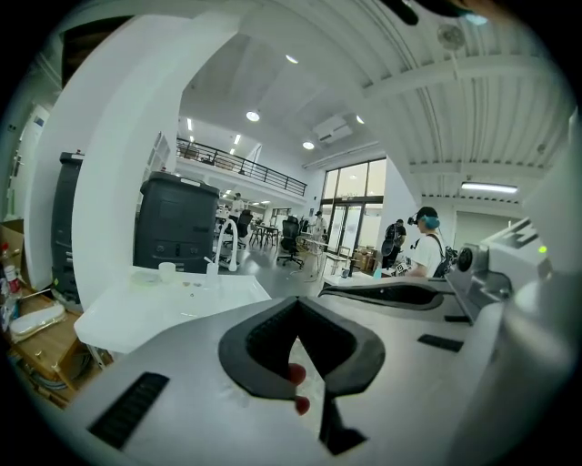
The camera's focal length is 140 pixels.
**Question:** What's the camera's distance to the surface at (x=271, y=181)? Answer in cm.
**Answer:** Roughly 609.5 cm from the viewpoint.

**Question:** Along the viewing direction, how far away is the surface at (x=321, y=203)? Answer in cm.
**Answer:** Somewhere near 660.0 cm.

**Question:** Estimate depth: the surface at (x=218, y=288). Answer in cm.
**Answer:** Looks like 59.2 cm.

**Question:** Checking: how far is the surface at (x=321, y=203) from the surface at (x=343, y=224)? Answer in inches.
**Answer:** Approximately 66.1 in.

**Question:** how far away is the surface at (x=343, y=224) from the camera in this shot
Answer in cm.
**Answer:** It's about 553.2 cm away.

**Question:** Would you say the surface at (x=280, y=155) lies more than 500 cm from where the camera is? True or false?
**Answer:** true

